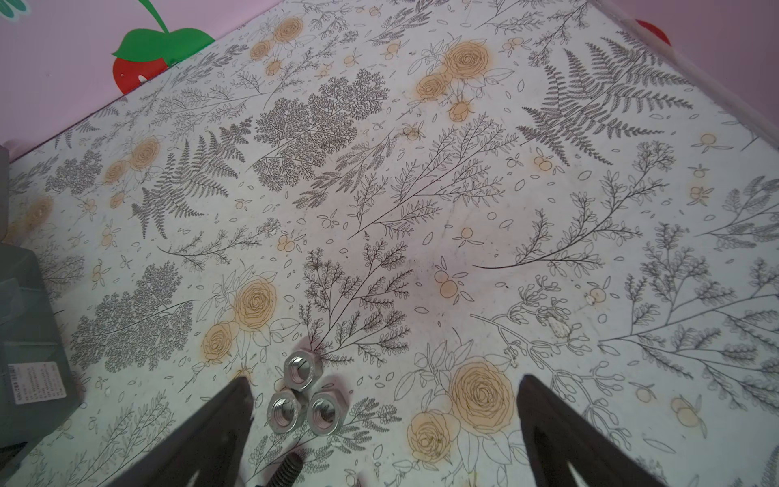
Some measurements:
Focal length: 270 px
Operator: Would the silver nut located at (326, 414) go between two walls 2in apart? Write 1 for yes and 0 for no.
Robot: 1
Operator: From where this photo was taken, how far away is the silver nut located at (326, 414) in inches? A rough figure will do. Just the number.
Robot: 7
